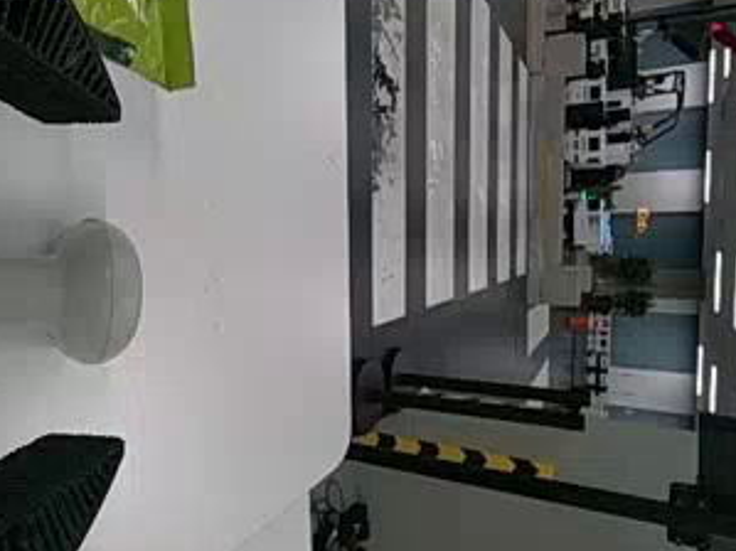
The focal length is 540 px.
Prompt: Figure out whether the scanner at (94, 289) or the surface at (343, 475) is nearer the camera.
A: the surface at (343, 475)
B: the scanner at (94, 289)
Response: B

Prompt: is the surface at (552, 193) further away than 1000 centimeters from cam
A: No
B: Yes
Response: A

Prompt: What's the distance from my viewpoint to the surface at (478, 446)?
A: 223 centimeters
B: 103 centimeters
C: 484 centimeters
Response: A

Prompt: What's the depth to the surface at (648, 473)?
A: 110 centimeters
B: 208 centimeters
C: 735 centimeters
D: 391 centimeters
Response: B

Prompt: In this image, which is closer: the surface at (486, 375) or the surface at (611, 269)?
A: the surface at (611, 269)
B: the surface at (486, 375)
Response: B

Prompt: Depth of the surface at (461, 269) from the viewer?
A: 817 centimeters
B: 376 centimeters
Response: B

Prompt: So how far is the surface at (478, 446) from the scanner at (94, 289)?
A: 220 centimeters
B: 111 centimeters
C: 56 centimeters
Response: A

